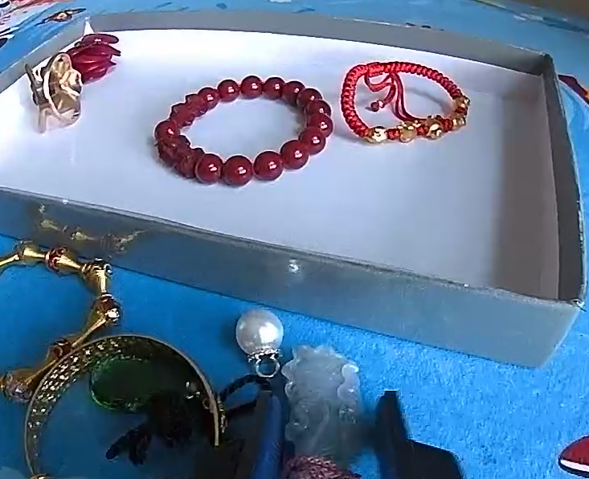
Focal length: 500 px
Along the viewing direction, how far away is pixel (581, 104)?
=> 0.251 m.
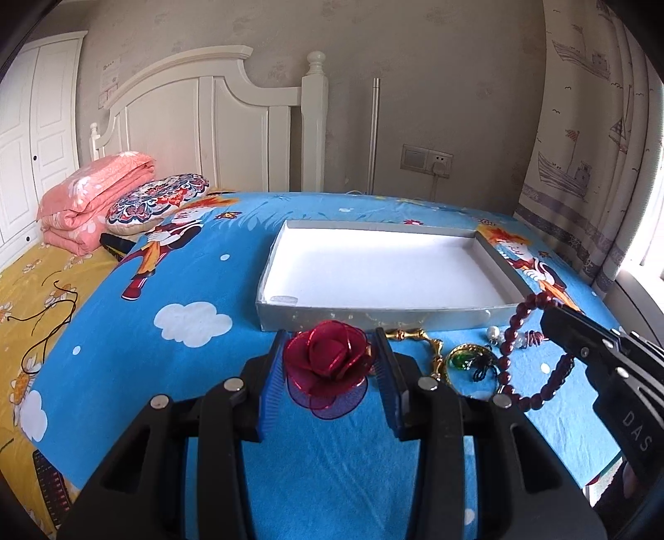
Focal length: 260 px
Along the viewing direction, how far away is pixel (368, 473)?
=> 0.121 m.
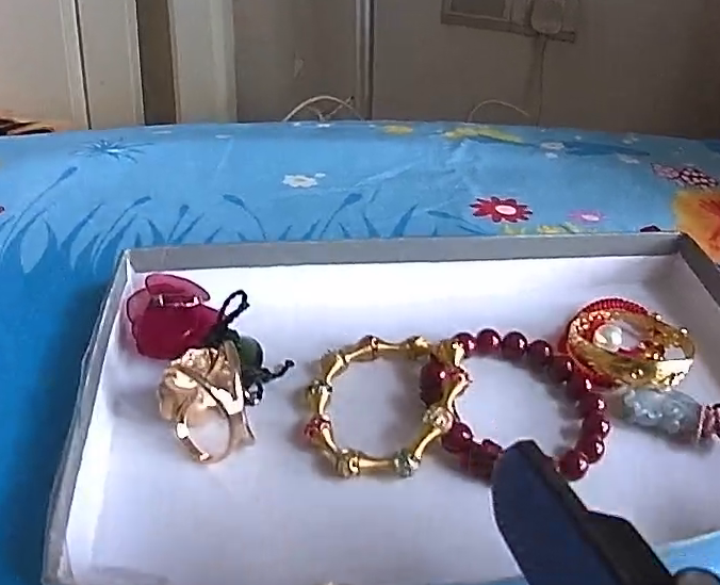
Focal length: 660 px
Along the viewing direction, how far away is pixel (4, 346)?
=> 0.264 m.
